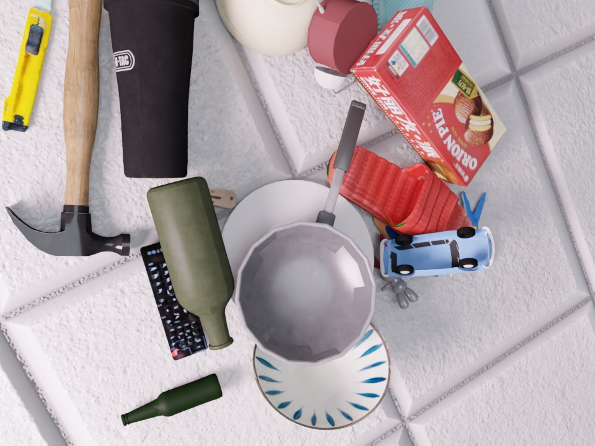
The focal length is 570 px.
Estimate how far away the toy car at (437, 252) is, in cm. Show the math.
Edges: (379, 260), (494, 247)
Actual size across the view ~ 15.5 cm
Size in the image = sqrt((494 - 379)**2 + (260 - 247)**2) = 116 px
Distance = focal length * actual size / size in the image = 570 * 15.5 / 116 = 76.2 cm
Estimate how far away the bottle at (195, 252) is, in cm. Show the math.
Edges: (175, 181), (222, 348)
Actual size across the view ~ 20.9 cm
Size in the image = sqrt((222 - 175)**2 + (348 - 181)**2) = 173 px
Distance = focal length * actual size / size in the image = 570 * 20.9 / 173 = 68.9 cm
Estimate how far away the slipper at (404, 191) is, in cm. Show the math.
Edges: (341, 187), (470, 223)
Actual size across the view ~ 19.0 cm
Size in the image = sqrt((470 - 341)**2 + (223 - 187)**2) = 134 px
Distance = focal length * actual size / size in the image = 570 * 19.0 / 134 = 80.8 cm
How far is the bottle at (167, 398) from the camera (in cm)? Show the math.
Edges: (122, 421), (219, 384)
Actual size across the view ~ 13.1 cm
Size in the image = sqrt((219 - 122)**2 + (421 - 384)**2) = 104 px
Distance = focal length * actual size / size in the image = 570 * 13.1 / 104 = 71.8 cm
